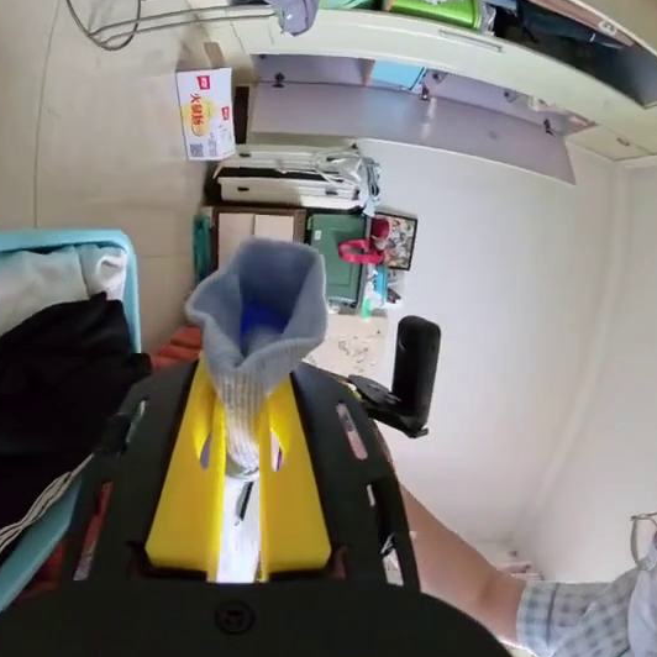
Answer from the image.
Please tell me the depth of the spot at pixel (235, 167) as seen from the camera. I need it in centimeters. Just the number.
165.0

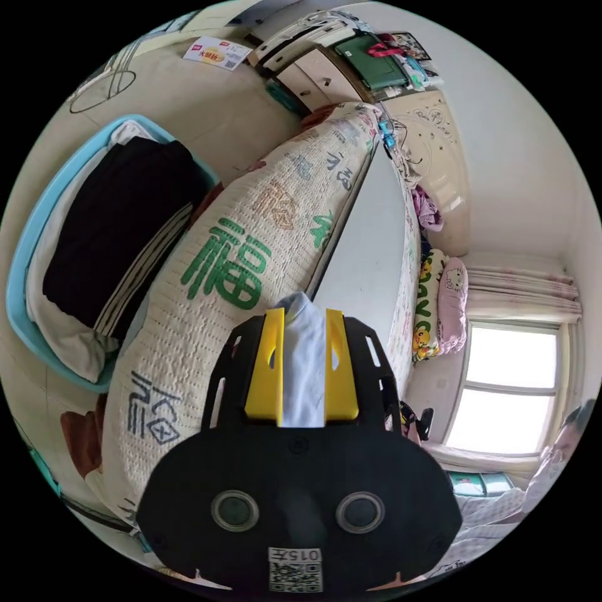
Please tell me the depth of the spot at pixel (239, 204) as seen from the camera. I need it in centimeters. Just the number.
22.1

